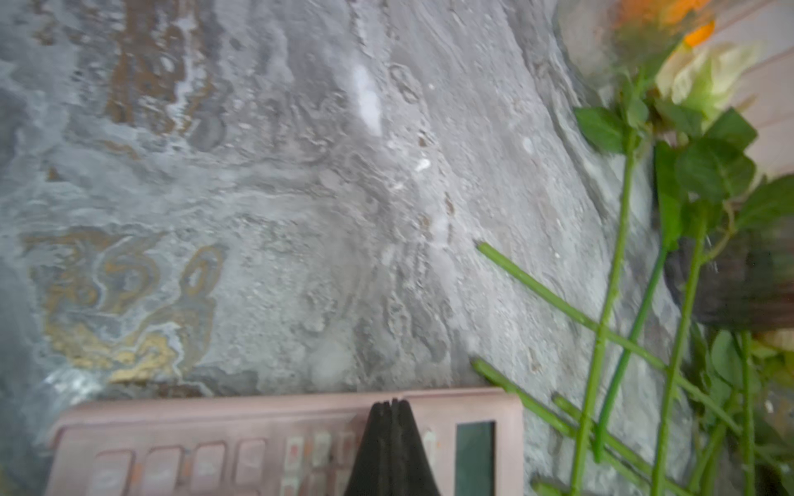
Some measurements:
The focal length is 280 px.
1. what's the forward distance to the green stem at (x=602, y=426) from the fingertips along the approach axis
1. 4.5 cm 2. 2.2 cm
1.
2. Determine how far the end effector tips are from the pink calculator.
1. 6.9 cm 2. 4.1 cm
2.
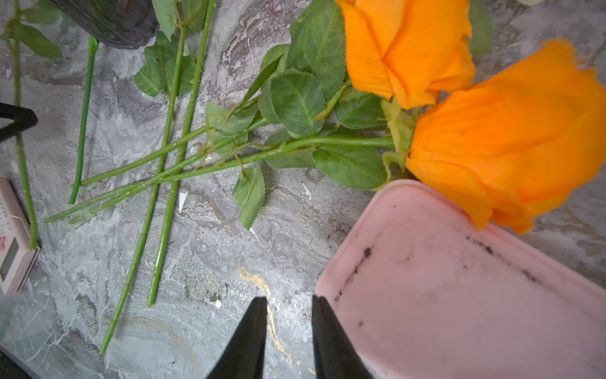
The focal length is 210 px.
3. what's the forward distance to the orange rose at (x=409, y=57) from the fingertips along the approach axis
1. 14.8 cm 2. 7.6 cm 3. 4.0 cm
3.
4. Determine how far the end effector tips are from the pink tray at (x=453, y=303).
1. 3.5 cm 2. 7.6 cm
2.
